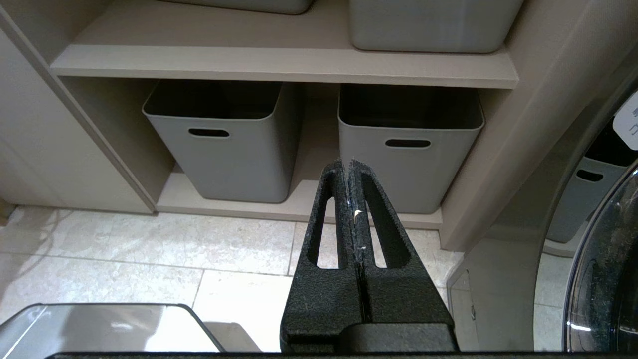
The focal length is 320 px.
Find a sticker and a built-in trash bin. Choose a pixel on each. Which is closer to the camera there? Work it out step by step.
Sticker: at (623, 123), depth ≈ 26.6 cm
Built-in trash bin: at (412, 138), depth ≈ 56.1 cm
Compare the depths: 26.6 < 56.1
Answer: sticker
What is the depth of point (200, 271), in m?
0.754
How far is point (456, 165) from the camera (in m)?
0.612
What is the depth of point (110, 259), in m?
0.776
